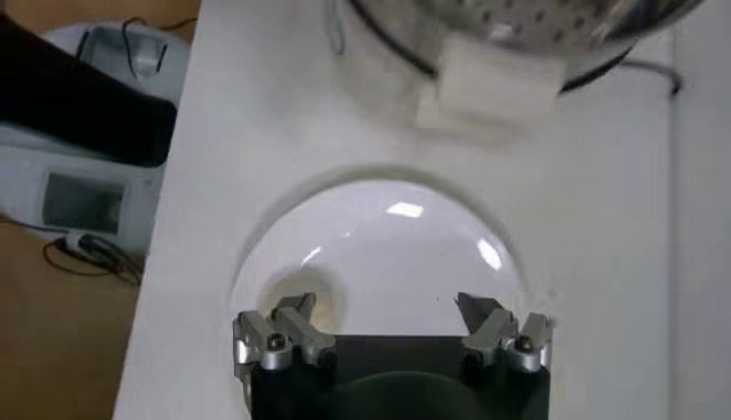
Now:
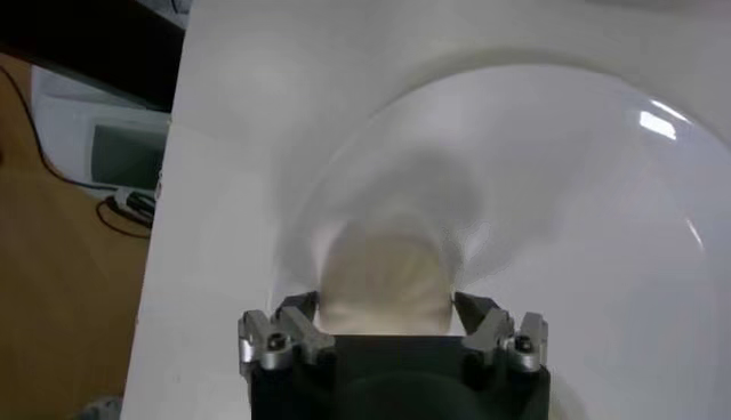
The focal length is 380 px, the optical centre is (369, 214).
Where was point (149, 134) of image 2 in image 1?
[107, 182]
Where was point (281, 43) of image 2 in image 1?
[236, 152]
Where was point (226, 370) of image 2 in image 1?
[195, 370]
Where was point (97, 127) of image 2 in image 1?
[52, 174]
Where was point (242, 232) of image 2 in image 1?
[207, 276]
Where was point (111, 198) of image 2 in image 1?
[62, 239]
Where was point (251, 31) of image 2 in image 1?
[216, 143]
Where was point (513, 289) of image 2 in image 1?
[383, 308]
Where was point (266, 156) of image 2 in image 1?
[225, 226]
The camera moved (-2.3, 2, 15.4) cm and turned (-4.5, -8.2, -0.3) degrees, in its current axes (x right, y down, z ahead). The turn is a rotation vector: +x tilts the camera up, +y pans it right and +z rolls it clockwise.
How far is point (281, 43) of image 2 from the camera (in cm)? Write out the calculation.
Match in image 1: (236, 152)
Lens distortion: small
Without the rotation = (236, 152) rotated by (4.5, 8.2, 0.3) degrees = (293, 123)
Disparity in y = 123 − 43 = 80 px
Pixels from centre = 123 − 214 = -91 px
Depth = (focal length × move down − pixels from centre × move ahead) ÷ disparity = (380 × 2 − (-91) × 15.4) ÷ 80 = (760 − (-1401.4)) ÷ 80 = 2161.4 ÷ 80 = 27.0 cm
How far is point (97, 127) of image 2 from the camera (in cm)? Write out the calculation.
Match in image 1: (52, 174)
Lens distortion: small
Without the rotation = (52, 174) rotated by (4.5, 8.2, 0.3) degrees = (132, 148)
Disparity in x = 132 − 97 = 35 px
Pixels from centre = 132 − 369 = -237 px
Depth = (focal length × move right − pixels from centre × move ahead) ÷ disparity = (380 × (-2.3) − (-237) × 15.4) ÷ 35 = (-874 − (-3649.8)) ÷ 35 = 2775.8 ÷ 35 = 79.3 cm
